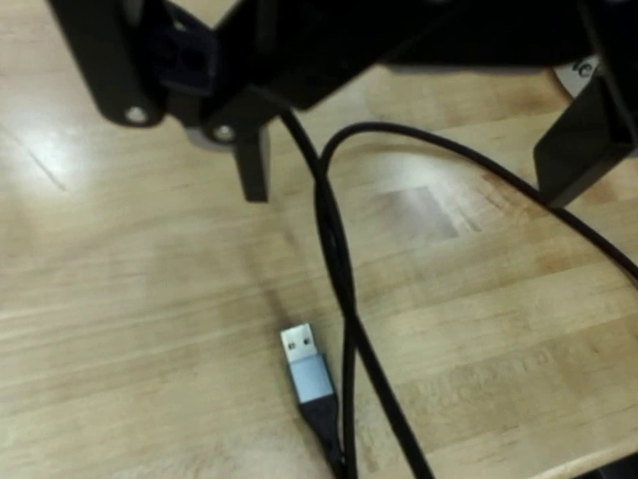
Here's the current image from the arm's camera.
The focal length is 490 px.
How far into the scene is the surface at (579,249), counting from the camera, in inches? It's roughly 9.1 in from the lens.
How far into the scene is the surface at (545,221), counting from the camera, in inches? It's roughly 9.2 in from the lens.
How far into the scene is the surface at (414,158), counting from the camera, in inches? It's roughly 9.2 in from the lens.
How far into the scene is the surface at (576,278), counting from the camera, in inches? It's roughly 8.8 in from the lens.
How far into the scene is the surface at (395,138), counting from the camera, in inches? It's roughly 9.3 in from the lens.
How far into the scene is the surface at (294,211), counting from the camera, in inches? It's roughly 8.2 in from the lens.
